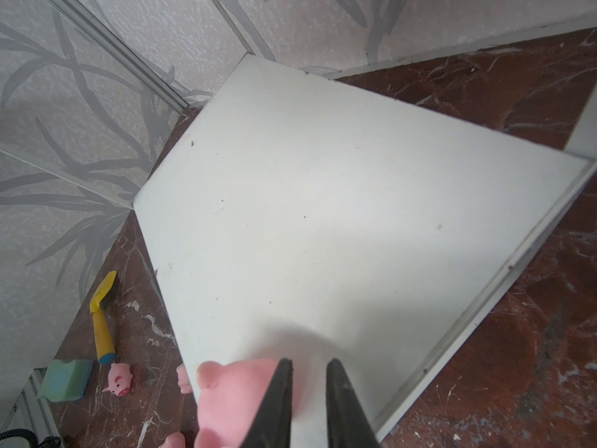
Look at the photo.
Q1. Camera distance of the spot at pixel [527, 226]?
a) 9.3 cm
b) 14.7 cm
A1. a) 9.3 cm

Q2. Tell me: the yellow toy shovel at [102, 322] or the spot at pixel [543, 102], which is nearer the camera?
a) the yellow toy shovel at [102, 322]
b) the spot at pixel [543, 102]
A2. b) the spot at pixel [543, 102]

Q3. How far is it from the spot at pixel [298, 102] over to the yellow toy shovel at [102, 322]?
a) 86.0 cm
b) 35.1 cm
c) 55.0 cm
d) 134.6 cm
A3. c) 55.0 cm

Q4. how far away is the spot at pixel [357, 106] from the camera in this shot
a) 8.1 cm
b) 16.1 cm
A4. b) 16.1 cm

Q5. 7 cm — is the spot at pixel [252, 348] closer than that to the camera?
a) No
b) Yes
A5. a) No

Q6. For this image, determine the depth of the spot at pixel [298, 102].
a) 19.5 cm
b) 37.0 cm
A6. a) 19.5 cm

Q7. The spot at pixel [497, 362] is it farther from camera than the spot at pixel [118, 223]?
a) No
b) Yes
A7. a) No

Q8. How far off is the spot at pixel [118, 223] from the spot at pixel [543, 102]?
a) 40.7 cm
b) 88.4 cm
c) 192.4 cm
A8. b) 88.4 cm

